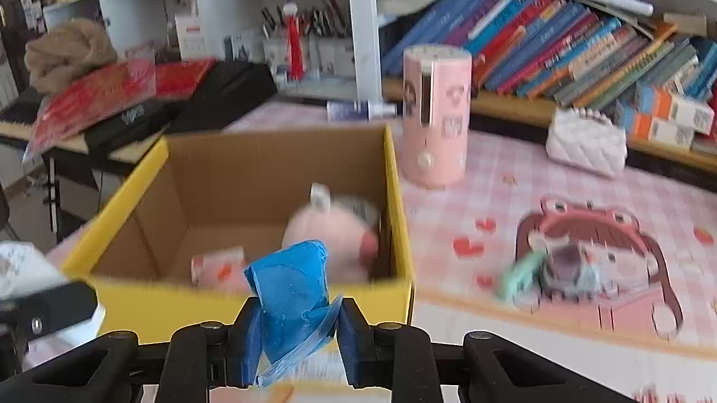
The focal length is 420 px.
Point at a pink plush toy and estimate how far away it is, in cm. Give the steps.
Position in the image: (351, 242)
Edges: (297, 212), (370, 268)
Span in pixels = √((370 − 297)² + (268 − 212)²) = 92 px
True span ≈ 6.8 cm
Distance = focal length × true span ÷ span in pixels = 420 × 6.8 ÷ 92 = 31.0 cm
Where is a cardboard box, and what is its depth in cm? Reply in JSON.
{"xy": [202, 192], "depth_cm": 45.3}
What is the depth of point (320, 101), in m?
0.81
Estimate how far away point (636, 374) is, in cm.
24.0
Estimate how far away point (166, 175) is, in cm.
42.3
